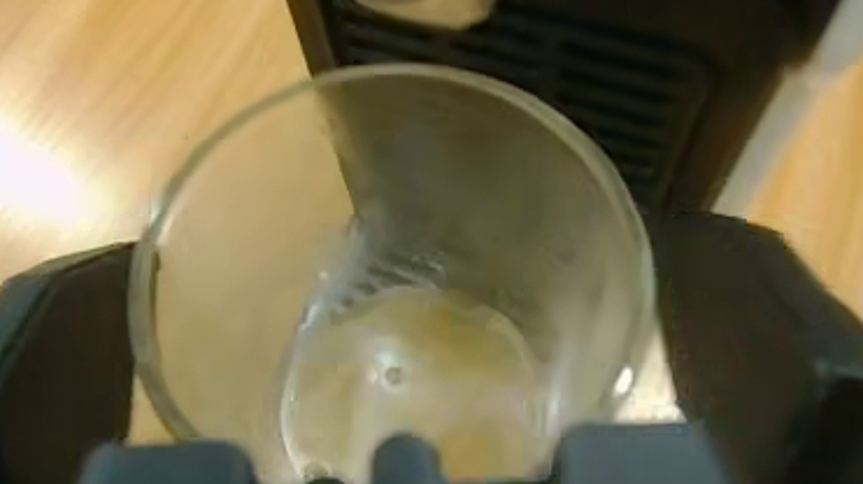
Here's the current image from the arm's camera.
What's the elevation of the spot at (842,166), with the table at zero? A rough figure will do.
0 mm

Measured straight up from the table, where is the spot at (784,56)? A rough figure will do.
114 mm

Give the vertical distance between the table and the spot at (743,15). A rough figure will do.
120 mm

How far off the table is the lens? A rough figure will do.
191 mm

